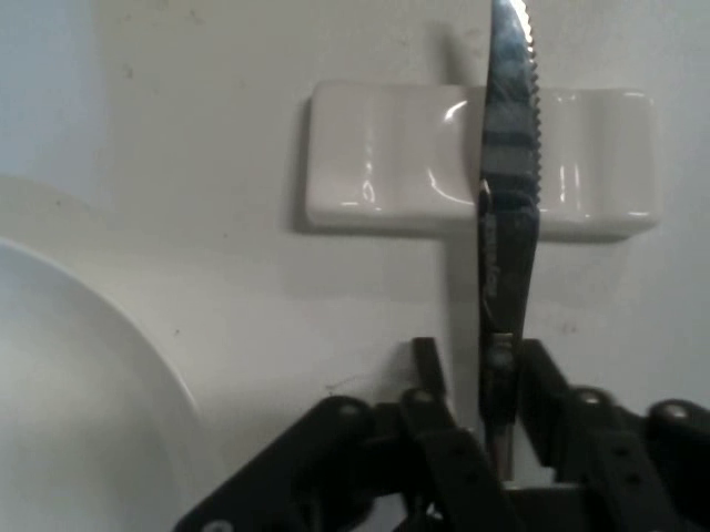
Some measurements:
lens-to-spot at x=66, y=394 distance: 20.3 cm
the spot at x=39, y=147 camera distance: 21.2 cm
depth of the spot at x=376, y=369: 21.1 cm
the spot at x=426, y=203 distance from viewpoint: 19.8 cm
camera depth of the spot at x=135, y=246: 21.1 cm
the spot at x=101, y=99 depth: 21.3 cm
